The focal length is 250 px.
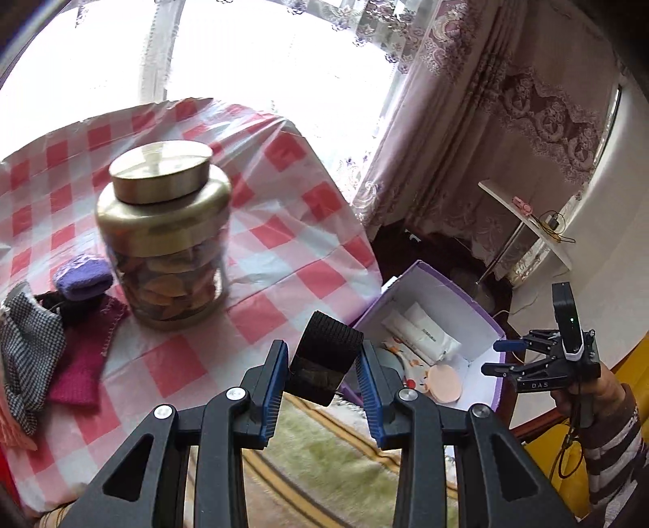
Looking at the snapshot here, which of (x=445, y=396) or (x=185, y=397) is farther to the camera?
(x=445, y=396)

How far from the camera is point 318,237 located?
39.4 centimetres

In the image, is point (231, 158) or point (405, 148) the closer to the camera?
point (231, 158)

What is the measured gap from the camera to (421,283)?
0.47 m

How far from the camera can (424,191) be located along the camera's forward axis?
156.8cm

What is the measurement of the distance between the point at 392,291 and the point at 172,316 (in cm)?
34.7

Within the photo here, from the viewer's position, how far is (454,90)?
89.2 centimetres

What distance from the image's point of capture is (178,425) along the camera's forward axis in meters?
0.06

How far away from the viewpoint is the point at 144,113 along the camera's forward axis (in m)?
0.37

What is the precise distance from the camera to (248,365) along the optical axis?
0.24 metres

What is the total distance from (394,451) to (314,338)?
0.13 m

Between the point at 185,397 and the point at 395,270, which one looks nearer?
the point at 185,397

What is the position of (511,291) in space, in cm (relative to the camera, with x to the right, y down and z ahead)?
(150.8, 8.7, 153.9)

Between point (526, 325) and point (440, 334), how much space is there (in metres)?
1.35

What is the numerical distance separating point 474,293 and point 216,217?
1.70 meters

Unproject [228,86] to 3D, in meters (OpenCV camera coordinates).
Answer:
(-0.274, -0.580, 0.544)

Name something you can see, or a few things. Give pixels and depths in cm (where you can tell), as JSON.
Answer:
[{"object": "brass-lidded jar", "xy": [162, 235], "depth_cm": 15.9}, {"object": "purple sock", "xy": [83, 276]}, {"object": "checked cloth", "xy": [29, 353]}, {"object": "black elastic band", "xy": [327, 357]}, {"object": "magenta cloth", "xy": [87, 357]}, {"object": "purple box", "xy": [483, 312], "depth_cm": 40.8}]

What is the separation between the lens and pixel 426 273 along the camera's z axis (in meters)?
0.45
